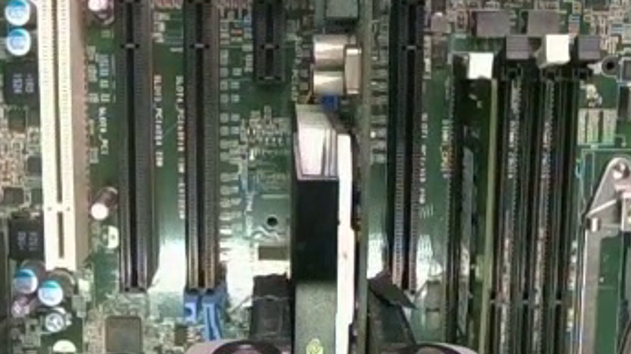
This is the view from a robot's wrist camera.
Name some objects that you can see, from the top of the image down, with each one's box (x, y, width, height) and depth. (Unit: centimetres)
- silver capacitor: [90, 187, 27, 35]; 21.9 cm
- silver capacitor: [37, 270, 38, 38]; 22.1 cm
- silver capacitor: [42, 308, 30, 26]; 22.7 cm

